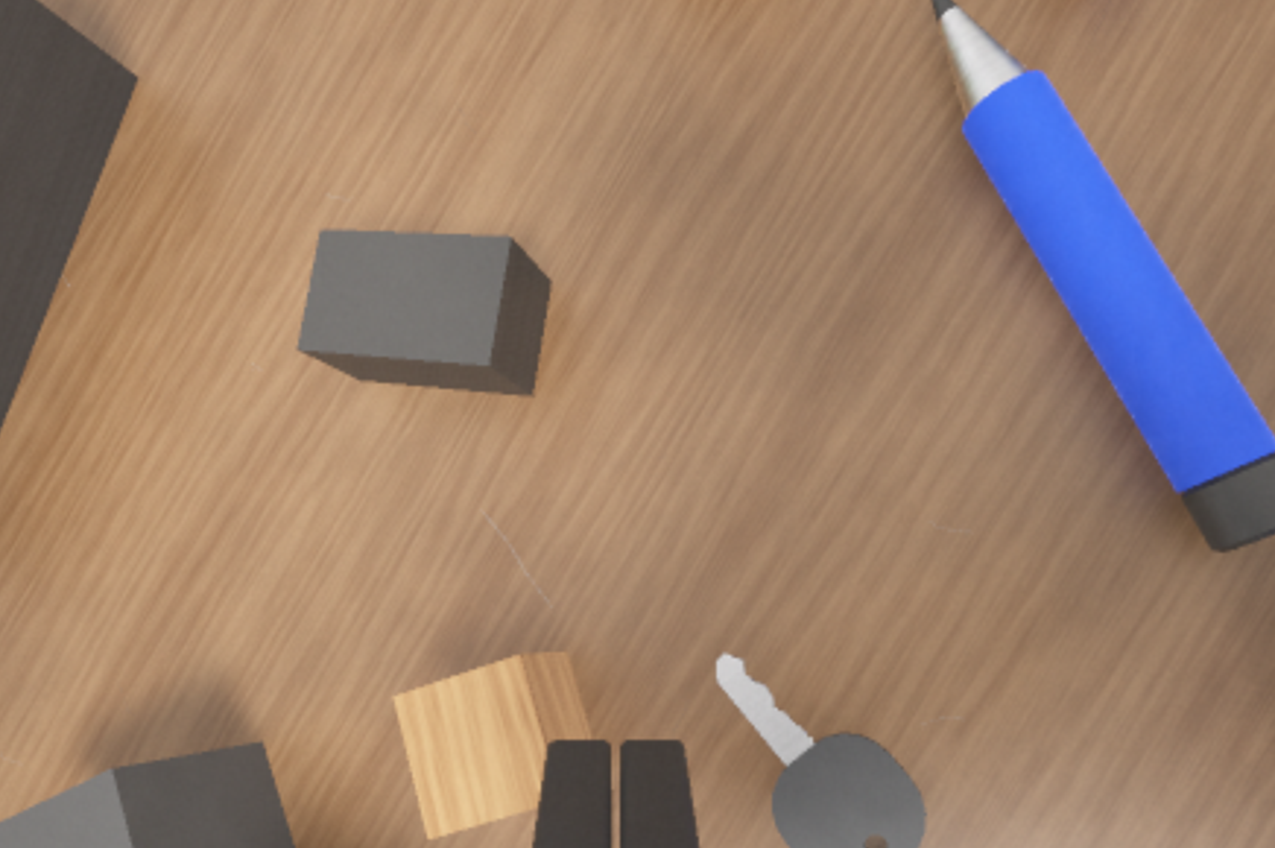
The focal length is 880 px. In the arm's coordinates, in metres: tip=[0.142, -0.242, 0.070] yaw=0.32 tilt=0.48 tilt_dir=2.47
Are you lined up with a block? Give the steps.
Block: pixel (489, 738)
Spot straight below the gripper: (684, 747)
Gap right in the image ≈ -0.029 m
Gap up in the image ≈ 0.003 m
Image right, in the arm's axes = (cos(yaw), sin(yaw)) = (cos(0.32), sin(0.32)) = (0.949, 0.315)
Image up, in the arm's axes = (-sin(yaw), cos(yaw)) = (-0.315, 0.949)
Move = gap right × image right + gap up × image up = -0.029 × (0.949, 0.315) + 0.003 × (-0.315, 0.949) = (-0.028, -0.006) m
New position = tip + move = (0.142, -0.242) + (-0.028, -0.006) = (0.114, -0.248) m
Length of the move = √((-0.028)² + (-0.006)²) = 0.029 m
Lined up (within 0.02 m)? 0.029 ≥ 0.02, so no
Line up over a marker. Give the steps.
Marker: pixel (1121, 293)
Spot straight below the gripper: (684, 747)
Gap right in the image ≈ 0.077 m
Gap up in the image ≈ 0.078 m
Image right, in the arm's axes = (cos(yaw), sin(yaw)) = (cos(0.32), sin(0.32)) = (0.949, 0.315)
Image up, in the arm's axes = (-sin(yaw), cos(yaw)) = (-0.315, 0.949)
Move = gap right × image right + gap up × image up = 0.077 × (0.949, 0.315) + 0.078 × (-0.315, 0.949) = (0.049, 0.098) m
New position = tip + move = (0.142, -0.242) + (0.049, 0.098) = (0.191, -0.144) m
Length of the move = √(0.049² + 0.098²) = 0.110 m
Lined up before the move (within 0.02 m)? 0.110 ≥ 0.02, so no
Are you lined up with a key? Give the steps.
Key: pixel (831, 790)
Spot straight below the gripper: (684, 747)
Gap right in the image ≈ 0.028 m
Gap up in the image ≈ -0.006 m
Image right, in the arm's axes = (cos(yaw), sin(yaw)) = (cos(0.32), sin(0.32)) = (0.949, 0.315)
Image up, in the arm's axes = (-sin(yaw), cos(yaw)) = (-0.315, 0.949)
Move = gap right × image right + gap up × image up = 0.028 × (0.949, 0.315) + (-0.006) × (-0.315, 0.949) = (0.028, 0.003) m
New position = tip + move = (0.142, -0.242) + (0.028, 0.003) = (0.170, -0.239) m
Length of the move = √(0.028² + 0.003²) = 0.028 m
Lined up (within 0.02 m)? 0.028 ≥ 0.02, so no
